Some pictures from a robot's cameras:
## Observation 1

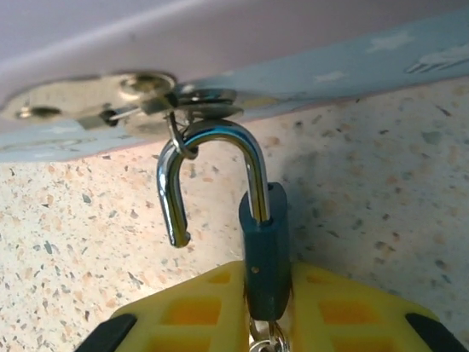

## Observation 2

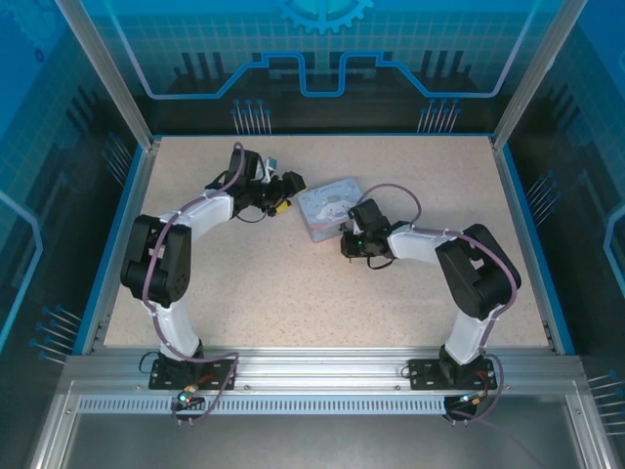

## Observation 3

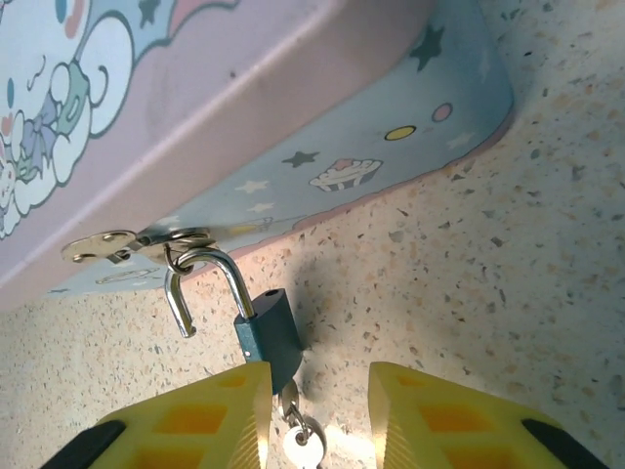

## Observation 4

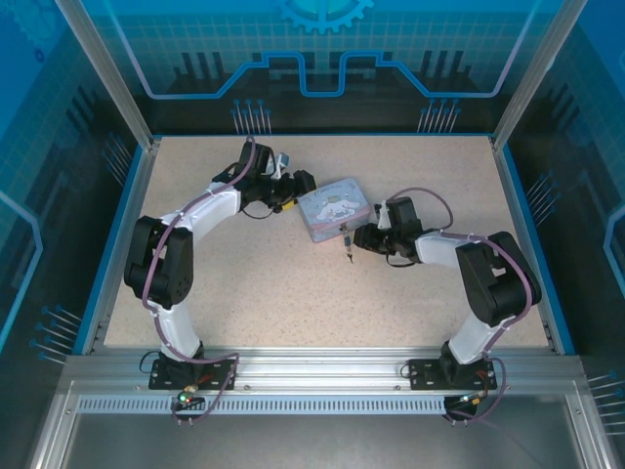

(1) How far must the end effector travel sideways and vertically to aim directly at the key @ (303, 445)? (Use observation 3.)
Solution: 0.2 inches to the left, 1.9 inches down.
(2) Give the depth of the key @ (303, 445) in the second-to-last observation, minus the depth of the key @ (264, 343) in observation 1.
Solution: 1.4 inches.
